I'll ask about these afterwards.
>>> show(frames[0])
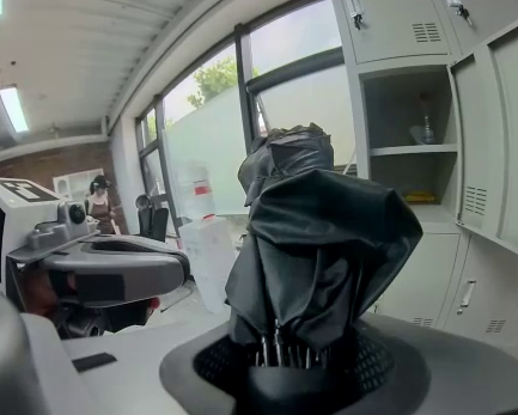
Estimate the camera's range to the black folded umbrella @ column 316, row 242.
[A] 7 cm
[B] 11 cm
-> A
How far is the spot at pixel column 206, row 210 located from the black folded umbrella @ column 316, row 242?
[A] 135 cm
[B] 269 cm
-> A
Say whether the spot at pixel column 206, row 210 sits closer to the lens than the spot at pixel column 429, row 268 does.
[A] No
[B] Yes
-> A
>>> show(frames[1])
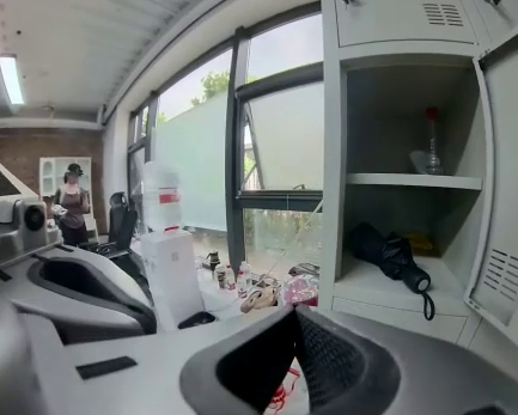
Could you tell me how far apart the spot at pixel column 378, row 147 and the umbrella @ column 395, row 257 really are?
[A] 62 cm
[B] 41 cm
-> B
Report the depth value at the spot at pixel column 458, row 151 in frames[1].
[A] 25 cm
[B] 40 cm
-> A
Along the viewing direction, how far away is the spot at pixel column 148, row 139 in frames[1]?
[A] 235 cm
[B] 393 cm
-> A
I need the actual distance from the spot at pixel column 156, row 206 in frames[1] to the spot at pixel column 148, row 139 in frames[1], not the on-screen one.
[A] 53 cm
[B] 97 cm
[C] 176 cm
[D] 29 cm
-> C
